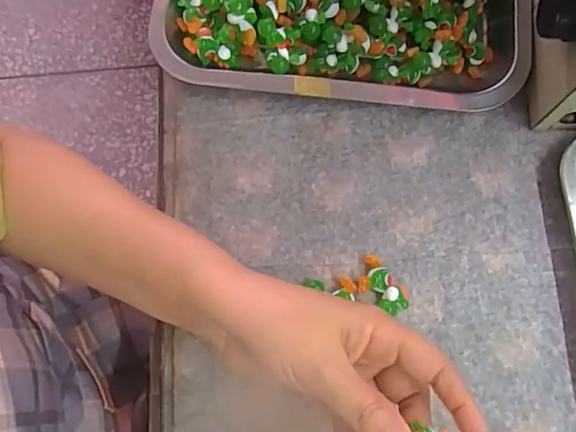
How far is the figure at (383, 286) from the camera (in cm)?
31.8
